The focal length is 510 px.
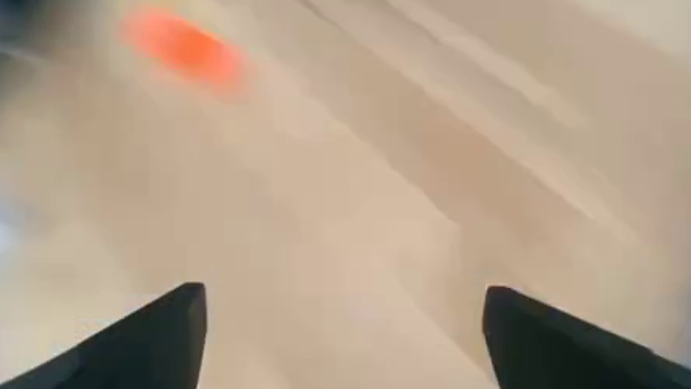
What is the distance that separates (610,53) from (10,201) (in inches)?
18.78

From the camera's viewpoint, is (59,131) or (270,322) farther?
(59,131)

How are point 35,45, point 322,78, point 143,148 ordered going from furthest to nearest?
point 35,45
point 143,148
point 322,78

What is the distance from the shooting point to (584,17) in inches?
12.10

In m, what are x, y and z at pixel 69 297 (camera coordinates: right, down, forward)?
(-0.217, 0.081, 0.370)

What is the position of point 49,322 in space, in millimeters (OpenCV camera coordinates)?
(-235, 101, 370)

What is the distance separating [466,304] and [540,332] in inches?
7.74

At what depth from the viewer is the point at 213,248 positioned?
34.1 centimetres

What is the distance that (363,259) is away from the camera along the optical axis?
0.999 feet

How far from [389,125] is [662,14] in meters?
0.157

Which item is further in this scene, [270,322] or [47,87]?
[47,87]

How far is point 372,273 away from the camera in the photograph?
0.300m

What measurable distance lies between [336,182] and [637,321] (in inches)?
7.01

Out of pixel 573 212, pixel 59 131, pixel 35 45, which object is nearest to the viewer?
pixel 573 212

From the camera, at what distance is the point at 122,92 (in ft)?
1.373

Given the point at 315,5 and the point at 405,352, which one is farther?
the point at 315,5

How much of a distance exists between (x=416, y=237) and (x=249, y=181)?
124 millimetres

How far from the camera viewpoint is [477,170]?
299 millimetres

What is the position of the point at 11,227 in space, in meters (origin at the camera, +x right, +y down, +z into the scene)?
(-0.297, 0.029, 0.416)

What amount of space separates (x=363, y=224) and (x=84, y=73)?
1.017 ft

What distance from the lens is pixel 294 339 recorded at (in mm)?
301

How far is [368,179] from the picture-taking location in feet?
1.048

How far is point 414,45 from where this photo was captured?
1.111ft
